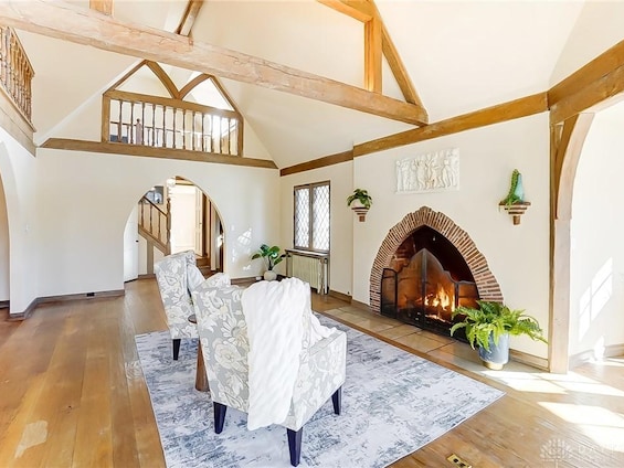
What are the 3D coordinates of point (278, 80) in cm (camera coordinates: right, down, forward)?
(-32, -147, 308)

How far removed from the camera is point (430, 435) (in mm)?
2226

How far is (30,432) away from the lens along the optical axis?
219cm

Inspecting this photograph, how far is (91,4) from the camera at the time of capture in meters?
2.29

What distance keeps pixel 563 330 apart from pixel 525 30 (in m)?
2.82

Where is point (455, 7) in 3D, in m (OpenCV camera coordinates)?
(1.37, -2.17, 3.09)

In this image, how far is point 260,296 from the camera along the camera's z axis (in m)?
1.78

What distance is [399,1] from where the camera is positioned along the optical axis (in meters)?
3.46

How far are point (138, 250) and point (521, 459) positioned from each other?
857cm

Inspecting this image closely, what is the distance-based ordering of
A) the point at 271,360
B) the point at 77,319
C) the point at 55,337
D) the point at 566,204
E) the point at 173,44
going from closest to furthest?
the point at 271,360
the point at 173,44
the point at 566,204
the point at 55,337
the point at 77,319

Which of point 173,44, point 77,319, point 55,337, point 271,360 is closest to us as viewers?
point 271,360

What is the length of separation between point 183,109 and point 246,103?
1333mm

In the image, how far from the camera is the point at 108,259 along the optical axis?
6.11 m

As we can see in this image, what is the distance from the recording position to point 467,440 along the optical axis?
2.18m

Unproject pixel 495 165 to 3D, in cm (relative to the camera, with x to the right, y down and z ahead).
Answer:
(202, -76, 358)

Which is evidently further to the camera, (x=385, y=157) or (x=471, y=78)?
(x=385, y=157)

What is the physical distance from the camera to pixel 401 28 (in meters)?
3.66

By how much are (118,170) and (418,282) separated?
576cm

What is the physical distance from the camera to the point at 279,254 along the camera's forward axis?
26.1ft

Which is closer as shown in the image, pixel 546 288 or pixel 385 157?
pixel 546 288

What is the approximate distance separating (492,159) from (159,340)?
4.43 metres

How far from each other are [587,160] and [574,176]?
0.45 metres
